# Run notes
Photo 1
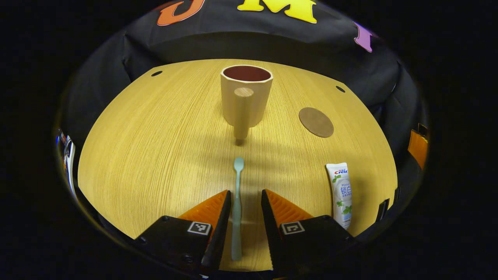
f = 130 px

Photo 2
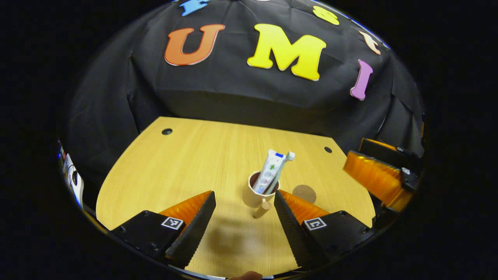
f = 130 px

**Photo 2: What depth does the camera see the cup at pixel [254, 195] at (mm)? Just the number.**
234

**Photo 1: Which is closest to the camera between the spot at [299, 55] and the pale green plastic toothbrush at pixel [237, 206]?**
pale green plastic toothbrush at pixel [237, 206]

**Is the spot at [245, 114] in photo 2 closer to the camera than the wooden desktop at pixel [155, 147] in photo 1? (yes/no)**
no

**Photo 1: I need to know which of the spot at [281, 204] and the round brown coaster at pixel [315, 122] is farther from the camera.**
round brown coaster at pixel [315, 122]

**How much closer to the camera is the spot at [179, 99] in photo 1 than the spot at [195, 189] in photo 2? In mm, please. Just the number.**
58

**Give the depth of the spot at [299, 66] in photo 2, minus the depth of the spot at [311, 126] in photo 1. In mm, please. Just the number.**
194

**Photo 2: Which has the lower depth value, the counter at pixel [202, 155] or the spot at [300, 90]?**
counter at pixel [202, 155]

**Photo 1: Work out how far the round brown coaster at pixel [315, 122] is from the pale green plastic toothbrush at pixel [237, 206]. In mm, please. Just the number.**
227

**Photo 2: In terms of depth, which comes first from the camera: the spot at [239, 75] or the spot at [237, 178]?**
spot at [237, 178]

